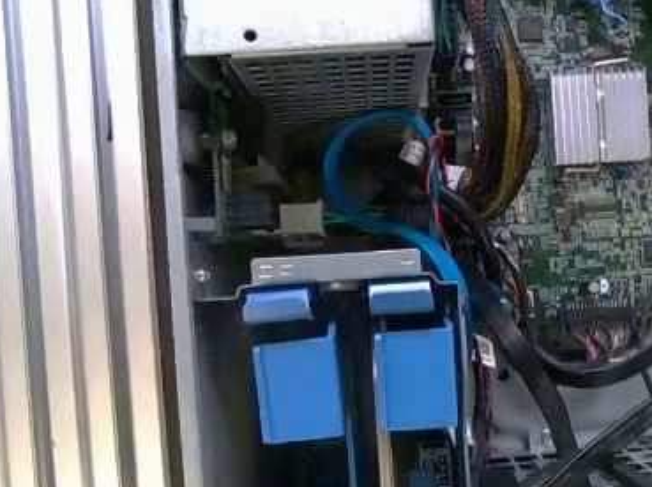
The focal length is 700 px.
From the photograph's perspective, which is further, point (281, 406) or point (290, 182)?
point (290, 182)

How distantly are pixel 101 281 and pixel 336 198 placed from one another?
0.496 feet

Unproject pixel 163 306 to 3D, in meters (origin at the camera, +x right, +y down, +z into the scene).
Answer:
(-0.039, 0.016, 0.175)

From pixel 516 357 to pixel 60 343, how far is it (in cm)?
23.0

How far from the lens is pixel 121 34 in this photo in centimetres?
35.2

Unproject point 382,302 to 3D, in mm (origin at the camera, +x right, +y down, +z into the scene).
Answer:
(15, 15, 178)

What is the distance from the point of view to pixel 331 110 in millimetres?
237

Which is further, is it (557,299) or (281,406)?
(557,299)

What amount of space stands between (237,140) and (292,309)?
0.194 feet

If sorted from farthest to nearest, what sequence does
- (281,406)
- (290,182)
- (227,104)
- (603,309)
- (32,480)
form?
(32,480)
(603,309)
(290,182)
(227,104)
(281,406)

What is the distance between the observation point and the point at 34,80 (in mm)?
353

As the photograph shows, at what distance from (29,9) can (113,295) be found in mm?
142

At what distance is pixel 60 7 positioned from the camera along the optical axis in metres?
0.355

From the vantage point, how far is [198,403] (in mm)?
178

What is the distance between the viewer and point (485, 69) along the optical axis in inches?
9.45

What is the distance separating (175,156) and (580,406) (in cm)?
23.3

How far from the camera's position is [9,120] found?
0.352 meters

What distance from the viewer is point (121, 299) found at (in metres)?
0.345

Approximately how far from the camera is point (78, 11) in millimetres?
354

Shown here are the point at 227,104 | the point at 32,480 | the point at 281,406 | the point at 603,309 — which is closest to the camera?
the point at 281,406

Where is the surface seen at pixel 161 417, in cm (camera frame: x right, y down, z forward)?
(-7.8, 8.4, 34.0)

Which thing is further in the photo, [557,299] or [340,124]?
[557,299]

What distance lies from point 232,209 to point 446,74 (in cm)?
15.2
